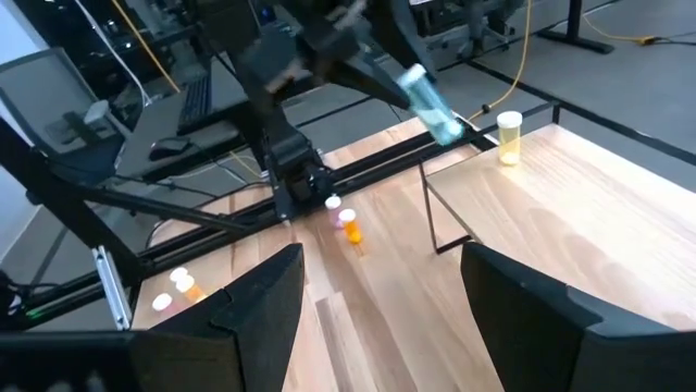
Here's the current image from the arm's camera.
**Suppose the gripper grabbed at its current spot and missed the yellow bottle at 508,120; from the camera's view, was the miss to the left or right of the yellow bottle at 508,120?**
left

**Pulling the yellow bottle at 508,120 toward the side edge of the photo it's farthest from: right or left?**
left

